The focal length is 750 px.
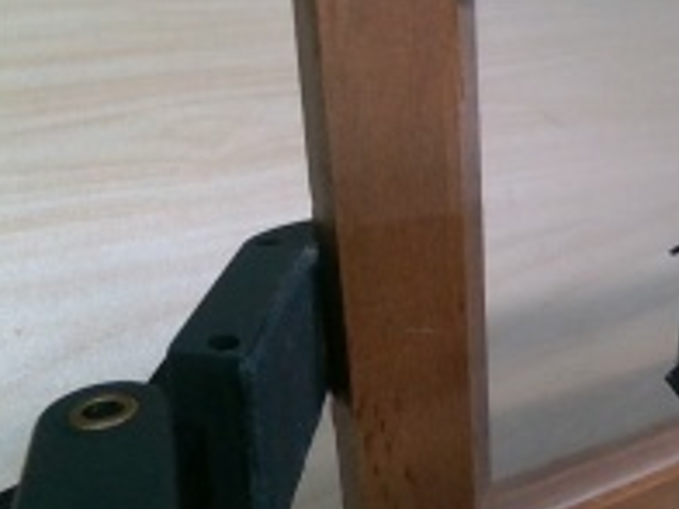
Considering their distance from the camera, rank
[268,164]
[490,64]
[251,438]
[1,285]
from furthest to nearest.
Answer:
[490,64], [268,164], [1,285], [251,438]

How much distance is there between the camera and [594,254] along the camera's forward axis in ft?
0.733

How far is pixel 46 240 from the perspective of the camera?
184 millimetres

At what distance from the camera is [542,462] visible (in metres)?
0.184

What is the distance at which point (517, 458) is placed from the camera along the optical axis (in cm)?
18.3

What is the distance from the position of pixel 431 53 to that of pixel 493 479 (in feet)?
0.412

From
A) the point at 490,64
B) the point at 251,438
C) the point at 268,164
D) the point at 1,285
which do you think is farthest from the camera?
the point at 490,64

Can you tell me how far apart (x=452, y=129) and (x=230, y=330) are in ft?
0.110

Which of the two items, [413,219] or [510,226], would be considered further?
[510,226]

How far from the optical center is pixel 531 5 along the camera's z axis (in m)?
0.281

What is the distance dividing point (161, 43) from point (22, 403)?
0.358 ft

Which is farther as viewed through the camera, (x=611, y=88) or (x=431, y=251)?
(x=611, y=88)

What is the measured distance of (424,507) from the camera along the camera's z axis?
94mm

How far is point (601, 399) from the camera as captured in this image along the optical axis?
19.7 centimetres

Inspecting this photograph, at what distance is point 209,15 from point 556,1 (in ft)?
0.452

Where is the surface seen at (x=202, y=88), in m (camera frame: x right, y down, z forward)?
(-0.038, -0.047, 0.218)

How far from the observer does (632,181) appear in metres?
0.246

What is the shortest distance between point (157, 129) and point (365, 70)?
0.446 ft

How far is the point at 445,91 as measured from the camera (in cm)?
8.4

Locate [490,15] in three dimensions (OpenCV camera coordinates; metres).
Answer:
(0.056, -0.088, 0.270)

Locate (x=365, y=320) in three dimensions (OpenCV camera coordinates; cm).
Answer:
(0.3, 0.8, 8.8)

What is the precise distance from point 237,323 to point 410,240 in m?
0.023

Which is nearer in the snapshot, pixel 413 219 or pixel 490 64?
pixel 413 219
